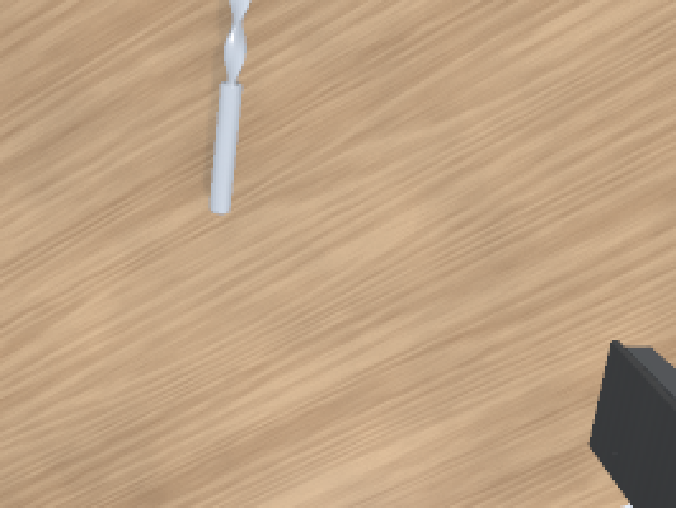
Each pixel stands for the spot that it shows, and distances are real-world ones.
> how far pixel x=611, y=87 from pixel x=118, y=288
6.0 in.
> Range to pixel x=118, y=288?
10.2 in.
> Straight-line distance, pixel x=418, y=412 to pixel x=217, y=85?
4.9 in.
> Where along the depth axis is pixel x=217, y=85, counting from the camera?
9.5 in.
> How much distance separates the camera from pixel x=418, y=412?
11.5 in.
